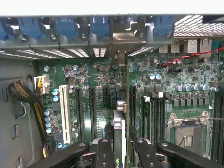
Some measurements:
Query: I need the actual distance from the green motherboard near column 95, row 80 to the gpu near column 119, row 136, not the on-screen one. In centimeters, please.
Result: About 9.7 centimeters
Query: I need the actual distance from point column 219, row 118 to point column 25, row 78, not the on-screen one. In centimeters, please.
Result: About 30.5 centimeters
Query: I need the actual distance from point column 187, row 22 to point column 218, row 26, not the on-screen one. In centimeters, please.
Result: About 4.3 centimeters
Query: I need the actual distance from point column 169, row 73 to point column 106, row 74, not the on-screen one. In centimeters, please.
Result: About 10.1 centimeters
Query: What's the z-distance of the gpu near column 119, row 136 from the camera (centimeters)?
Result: About 13.9 centimeters
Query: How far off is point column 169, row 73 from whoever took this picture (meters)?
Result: About 0.217 meters
